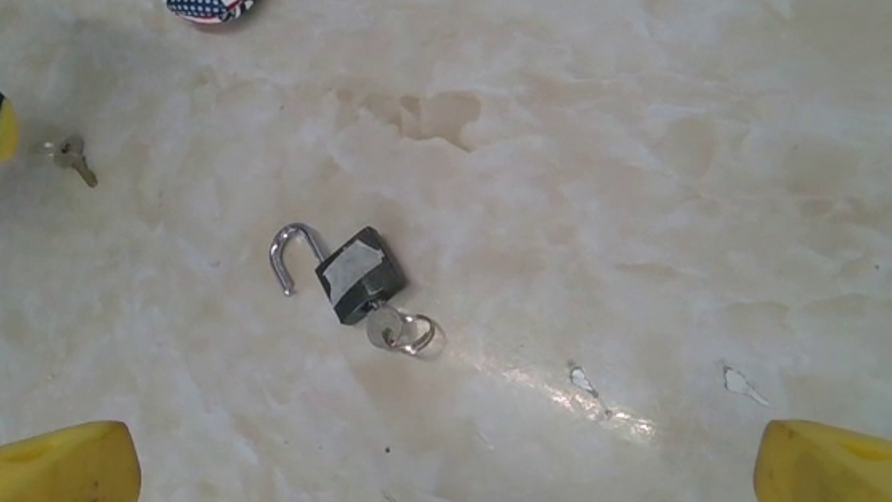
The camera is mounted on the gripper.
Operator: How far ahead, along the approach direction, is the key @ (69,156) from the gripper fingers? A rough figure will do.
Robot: about 273 millimeters
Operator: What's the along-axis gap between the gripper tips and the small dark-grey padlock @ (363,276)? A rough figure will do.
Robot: about 151 millimeters
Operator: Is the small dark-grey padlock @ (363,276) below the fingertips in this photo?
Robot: no
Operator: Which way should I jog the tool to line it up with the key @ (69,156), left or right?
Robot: left
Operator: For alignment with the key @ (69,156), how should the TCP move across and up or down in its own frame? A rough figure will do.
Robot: left: 215 millimeters and down: 54 millimeters
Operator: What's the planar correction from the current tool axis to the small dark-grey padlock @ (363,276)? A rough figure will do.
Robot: left: 32 millimeters and down: 61 millimeters
